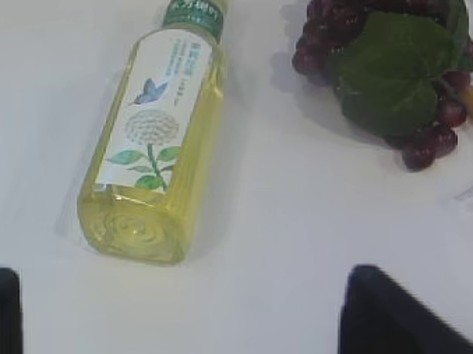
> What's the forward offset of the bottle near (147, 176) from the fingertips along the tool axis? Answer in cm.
~21.9 cm
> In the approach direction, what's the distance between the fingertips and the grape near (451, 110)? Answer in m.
~0.295 m
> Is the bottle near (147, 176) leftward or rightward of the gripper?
left
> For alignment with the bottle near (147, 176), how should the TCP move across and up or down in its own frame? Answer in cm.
1.4 cm left, 7.4 cm down
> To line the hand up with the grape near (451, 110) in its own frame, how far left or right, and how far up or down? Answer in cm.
16.7 cm right, 6.4 cm down
